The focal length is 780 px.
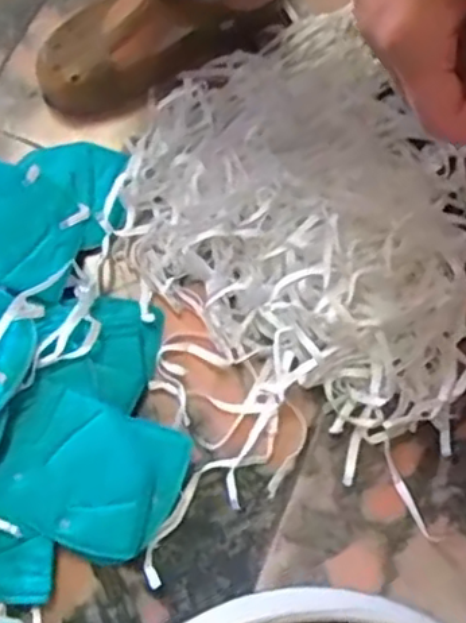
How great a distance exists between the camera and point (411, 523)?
2.080ft

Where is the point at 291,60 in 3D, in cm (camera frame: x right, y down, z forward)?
(5.3, -23.0, 69.7)

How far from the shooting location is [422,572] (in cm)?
62.7

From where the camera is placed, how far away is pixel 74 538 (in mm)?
597

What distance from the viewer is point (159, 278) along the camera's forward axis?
665 millimetres

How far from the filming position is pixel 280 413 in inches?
25.13

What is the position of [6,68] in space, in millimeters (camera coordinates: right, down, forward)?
(-213, -228, 705)

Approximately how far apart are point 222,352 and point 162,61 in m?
0.27

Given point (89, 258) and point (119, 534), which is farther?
point (89, 258)

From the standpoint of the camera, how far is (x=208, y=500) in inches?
24.72

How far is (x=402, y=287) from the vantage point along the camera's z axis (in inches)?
25.24

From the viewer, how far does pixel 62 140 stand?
70.3 centimetres

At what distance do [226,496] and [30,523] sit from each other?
15.3 centimetres

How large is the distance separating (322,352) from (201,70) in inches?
10.89

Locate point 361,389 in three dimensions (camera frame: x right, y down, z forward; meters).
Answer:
(0.104, 0.062, 0.642)

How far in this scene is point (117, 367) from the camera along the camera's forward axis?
0.63m

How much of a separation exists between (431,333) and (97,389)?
10.80 inches

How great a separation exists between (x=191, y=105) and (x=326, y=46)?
14.2 centimetres

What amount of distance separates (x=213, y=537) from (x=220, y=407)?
10.0 centimetres

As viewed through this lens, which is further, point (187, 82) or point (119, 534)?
point (187, 82)

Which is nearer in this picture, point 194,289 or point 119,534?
point 119,534
